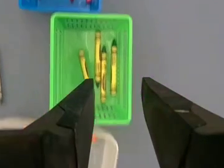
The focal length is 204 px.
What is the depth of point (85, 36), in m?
0.334
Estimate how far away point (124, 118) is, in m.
0.284
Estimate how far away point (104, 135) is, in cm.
28.1
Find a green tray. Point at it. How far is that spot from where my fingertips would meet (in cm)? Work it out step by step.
Where the fingertips would meet: pixel (117, 90), depth ~ 10.9 cm
Green tray: pixel (91, 66), depth ~ 33.3 cm
Ahead = object depth - fingertip depth = 33.3 - 10.9 = 22.4 cm
Right of the fingertips ~ -2.1 cm
Down from the fingertips ~ -0.1 cm
Total distance = sqrt(ahead**2 + right**2 + down**2) = sqrt(22.4**2 + (-2.1)**2 + (-0.1)**2) = 22.5 cm
